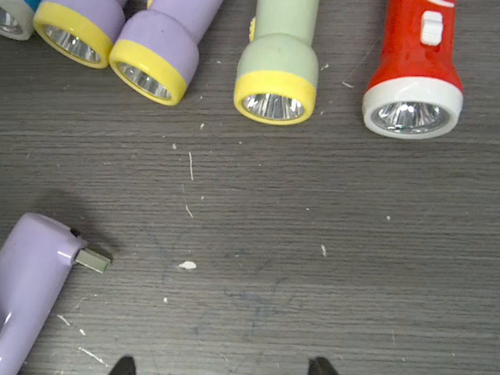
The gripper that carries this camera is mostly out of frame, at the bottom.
1. TCP to the purple flashlight at 156,54, side/vertical/depth components in m?
left 0.040 metres; up 0.059 metres; forward 0.126 metres
2. How much left-right adjustment before the fingers are lined up with the red flashlight at 412,101 in m?
right 0.087 metres
3. Looking at the image, does the green flashlight at 277,67 sit to the right of the end effector? Return a boolean.
true
4. How far ahead, along the approach direction, is the red flashlight at 412,101 from the gripper fingers in m?
0.103 metres
